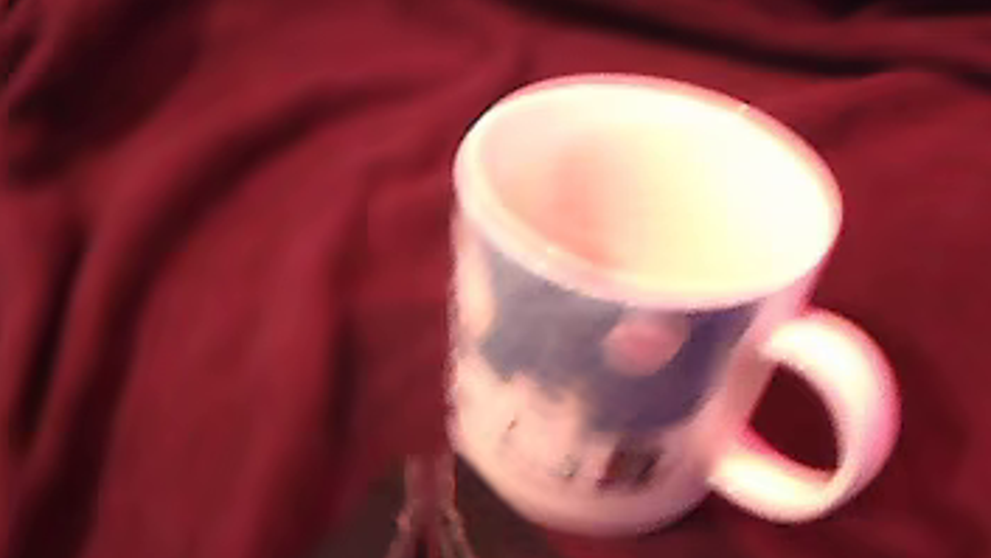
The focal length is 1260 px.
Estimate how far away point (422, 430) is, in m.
0.322
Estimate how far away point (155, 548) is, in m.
0.286
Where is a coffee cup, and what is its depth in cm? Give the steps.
Position in the image: (644, 222)
Opposite edges: (673, 82), (673, 520)
Apparent size = 520 − 82 = 438 px
Real size ≈ 10.6 cm
Distance from the camera = focal length × real size / apparent size = 1260 × 10.6 / 438 = 30.5 cm
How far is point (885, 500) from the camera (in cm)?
31.8
